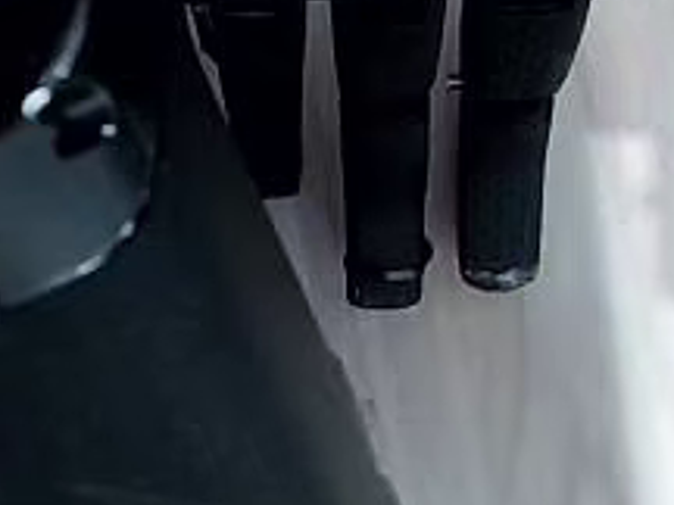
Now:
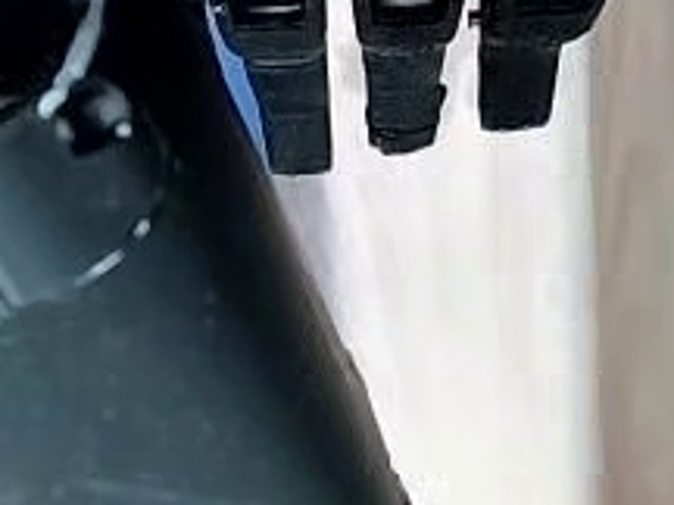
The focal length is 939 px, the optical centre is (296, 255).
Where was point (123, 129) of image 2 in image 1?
moved
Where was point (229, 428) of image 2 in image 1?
on the gripper
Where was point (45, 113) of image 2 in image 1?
moved
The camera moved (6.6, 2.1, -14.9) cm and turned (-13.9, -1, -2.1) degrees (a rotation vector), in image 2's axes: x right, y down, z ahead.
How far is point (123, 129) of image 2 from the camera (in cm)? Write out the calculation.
In image 1: it moved, so can't triangulate
Depth ≈ 6.0 cm
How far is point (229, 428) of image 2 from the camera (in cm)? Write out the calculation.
In image 1: it moves with the camera, so can't triangulate
Depth ≈ 6.7 cm
